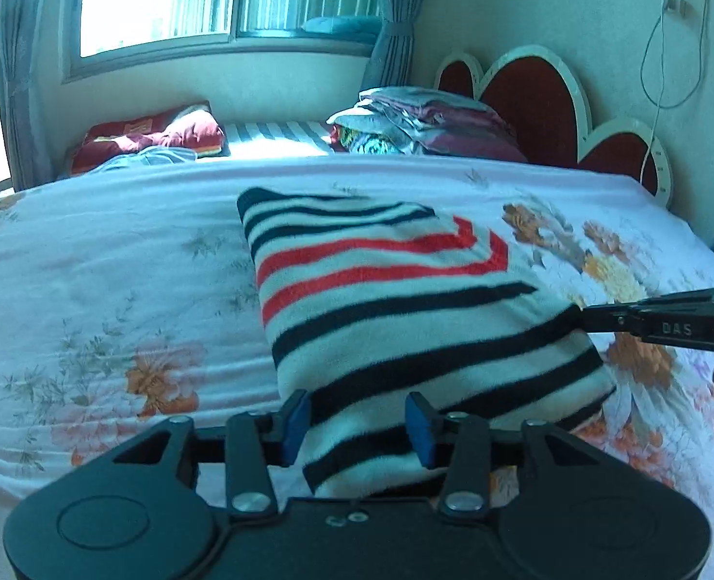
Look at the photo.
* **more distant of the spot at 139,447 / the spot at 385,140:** the spot at 385,140
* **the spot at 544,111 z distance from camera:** 1.227 meters
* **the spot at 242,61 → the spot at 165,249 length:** 1.636 meters
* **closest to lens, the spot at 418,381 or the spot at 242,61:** the spot at 418,381
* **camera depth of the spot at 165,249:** 0.309 meters
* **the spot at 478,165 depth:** 0.600 meters
